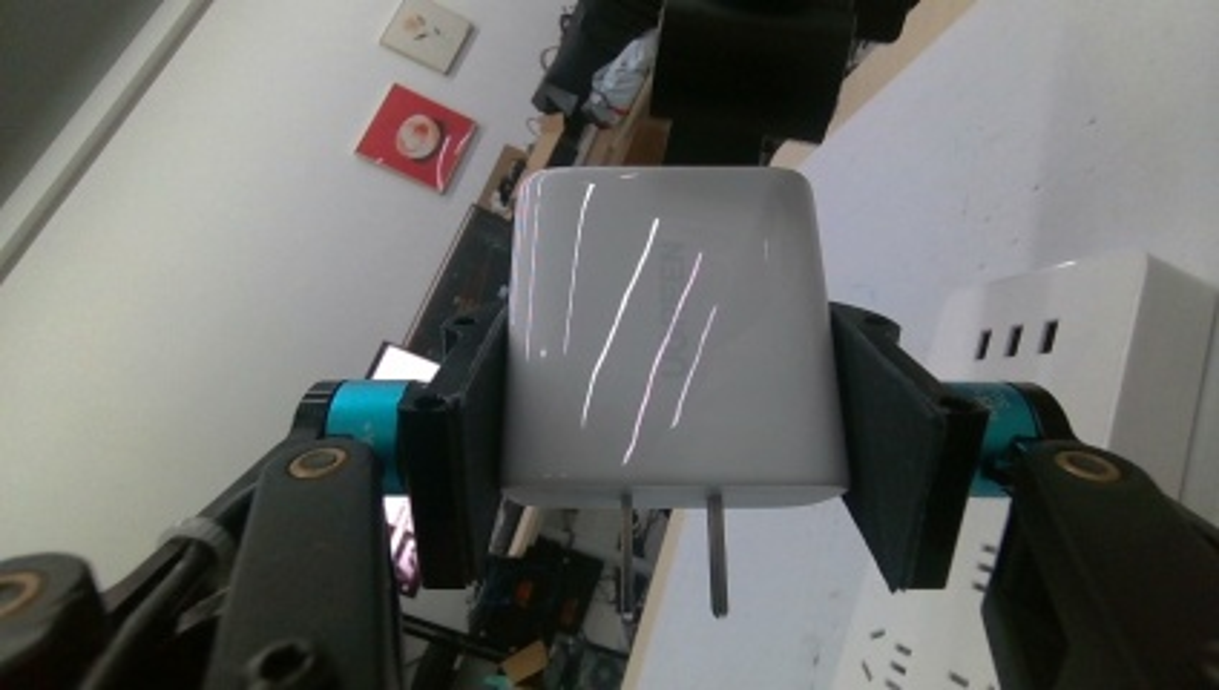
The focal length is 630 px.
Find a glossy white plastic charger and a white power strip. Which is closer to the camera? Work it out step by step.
Glossy white plastic charger: at (674, 386), depth: about 8.0 cm
White power strip: at (1091, 329), depth: about 20.1 cm
Depths: 8.0 < 20.1
Closer: glossy white plastic charger
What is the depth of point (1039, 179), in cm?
29.4
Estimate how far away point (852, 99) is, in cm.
54.8
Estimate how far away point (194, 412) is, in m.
2.945
